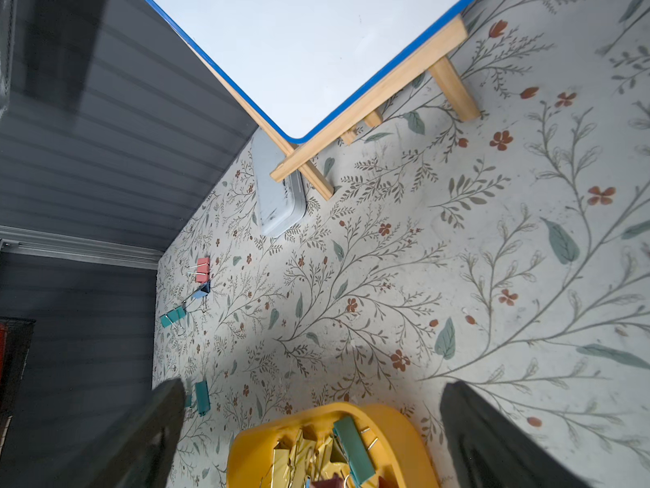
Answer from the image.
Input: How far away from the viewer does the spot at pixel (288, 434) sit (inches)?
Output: approximately 13.7 in
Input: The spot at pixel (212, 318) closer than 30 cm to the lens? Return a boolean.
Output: false
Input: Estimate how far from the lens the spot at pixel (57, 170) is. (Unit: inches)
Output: approximately 21.5 in
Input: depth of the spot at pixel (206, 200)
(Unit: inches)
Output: approximately 27.3 in
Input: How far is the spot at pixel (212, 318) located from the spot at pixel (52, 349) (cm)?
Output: approximately 44.2 cm
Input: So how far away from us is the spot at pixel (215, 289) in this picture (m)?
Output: approximately 0.575 m
